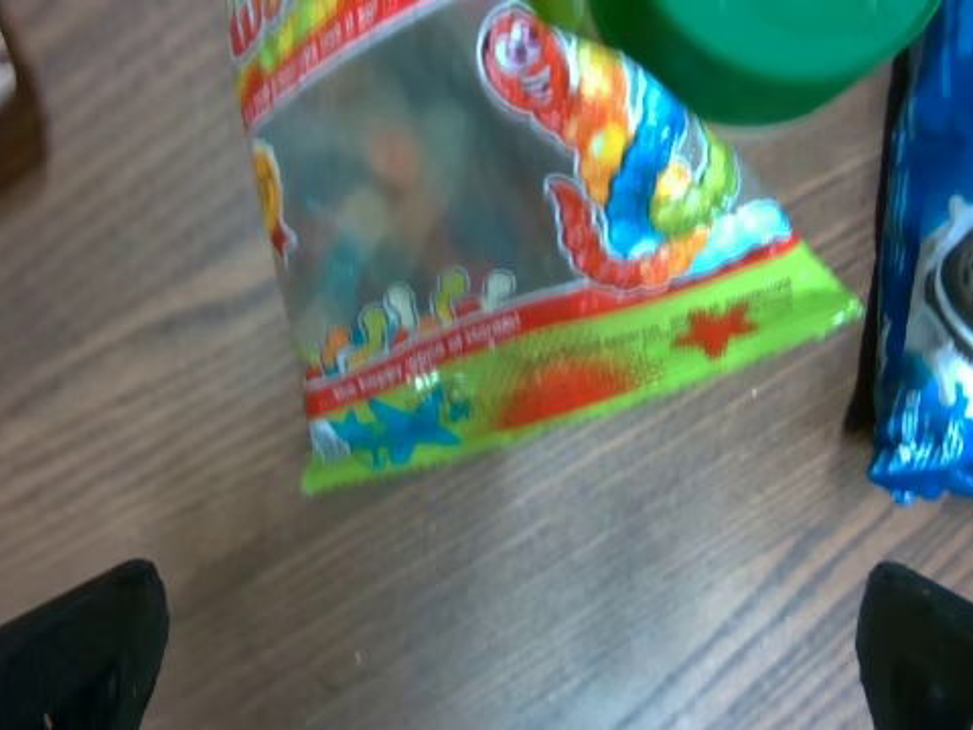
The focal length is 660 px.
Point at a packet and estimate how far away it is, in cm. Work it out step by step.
Location: (544, 260)
Edge pixels: (277, 247), (747, 169)
Apparent size = sqrt((747 - 277)^2 + (247 - 169)^2) = 476 px
Actual size: about 10.9 cm
Depth = focal length * actual size / apparent size = 660 * 10.9 / 476 = 15.1 cm
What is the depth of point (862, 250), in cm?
20.8
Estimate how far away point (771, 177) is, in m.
0.204
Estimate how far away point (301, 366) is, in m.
0.172
